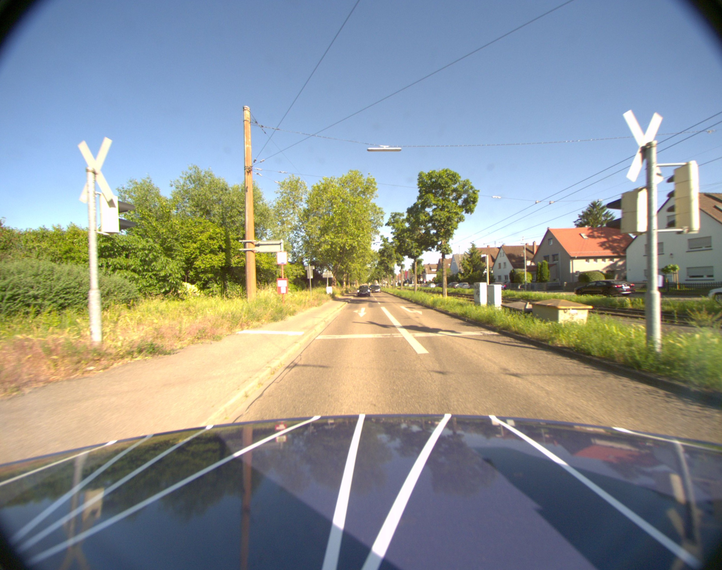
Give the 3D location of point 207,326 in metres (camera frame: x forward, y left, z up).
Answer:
(7.20, 4.39, -1.09)

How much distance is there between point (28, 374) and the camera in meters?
3.82

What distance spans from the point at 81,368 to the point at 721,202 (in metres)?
46.0

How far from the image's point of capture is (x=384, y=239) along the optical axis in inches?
1441

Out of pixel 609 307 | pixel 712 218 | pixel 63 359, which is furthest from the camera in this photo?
pixel 712 218

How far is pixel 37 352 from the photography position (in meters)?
4.12

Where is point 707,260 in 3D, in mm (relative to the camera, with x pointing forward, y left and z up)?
(23159, -31530, 2476)

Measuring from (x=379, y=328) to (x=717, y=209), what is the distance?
36364 mm

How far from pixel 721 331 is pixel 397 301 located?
1904 cm

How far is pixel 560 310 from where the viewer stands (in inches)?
277

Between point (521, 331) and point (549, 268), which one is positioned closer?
point (521, 331)

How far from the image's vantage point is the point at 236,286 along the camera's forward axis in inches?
765

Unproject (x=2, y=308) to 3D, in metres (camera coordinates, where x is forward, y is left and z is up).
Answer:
(6.58, 9.34, -0.54)

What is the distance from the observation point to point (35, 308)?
7.23 m

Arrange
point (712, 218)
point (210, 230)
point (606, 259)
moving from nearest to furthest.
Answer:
1. point (210, 230)
2. point (712, 218)
3. point (606, 259)

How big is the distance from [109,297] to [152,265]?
4727mm

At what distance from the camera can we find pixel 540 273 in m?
39.9

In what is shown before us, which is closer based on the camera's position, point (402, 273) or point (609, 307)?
point (609, 307)

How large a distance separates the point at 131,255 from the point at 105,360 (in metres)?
13.8

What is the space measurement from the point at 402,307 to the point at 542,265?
34.0 m

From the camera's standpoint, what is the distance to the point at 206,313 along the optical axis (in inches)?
347

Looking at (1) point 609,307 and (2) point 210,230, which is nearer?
(1) point 609,307

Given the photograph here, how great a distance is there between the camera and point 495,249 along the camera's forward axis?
231 ft
